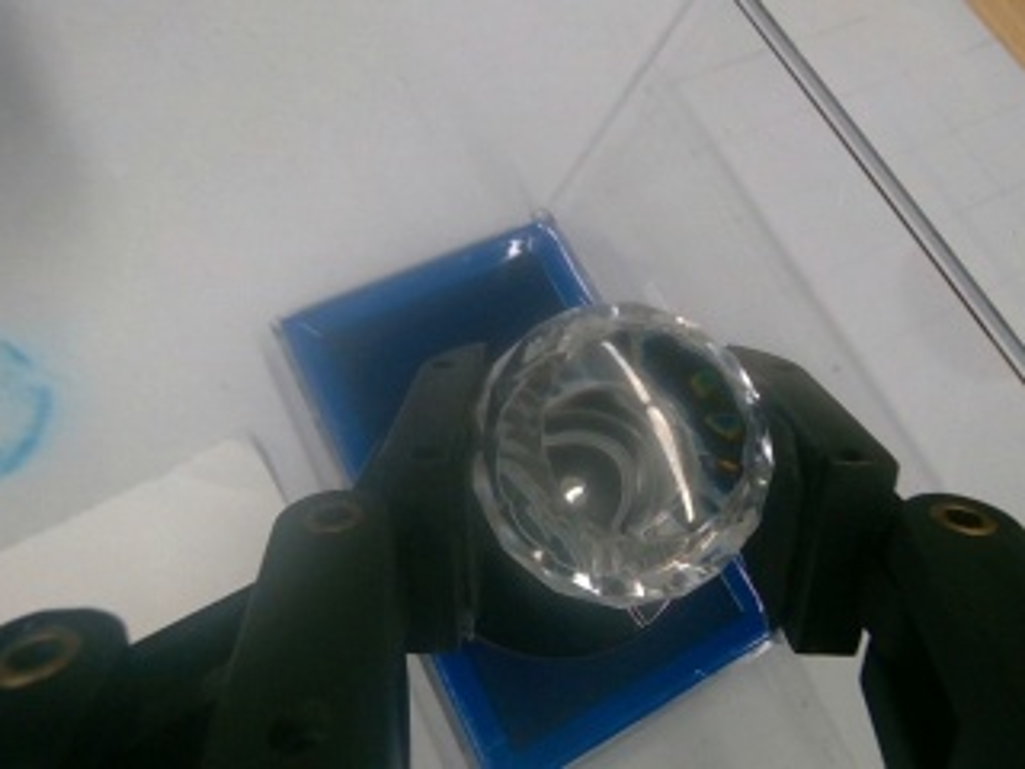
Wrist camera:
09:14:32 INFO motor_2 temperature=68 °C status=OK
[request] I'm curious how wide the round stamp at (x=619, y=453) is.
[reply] approx. 0.036 meters
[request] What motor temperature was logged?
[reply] 68 °C
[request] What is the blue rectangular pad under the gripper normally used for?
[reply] Inking stamps.
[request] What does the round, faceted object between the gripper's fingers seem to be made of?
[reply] It seems to be made of clear plastic or glass.
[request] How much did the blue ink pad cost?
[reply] Can't tell from the photo.
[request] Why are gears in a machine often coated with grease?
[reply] Grease reduces friction and wear between the gear teeth.
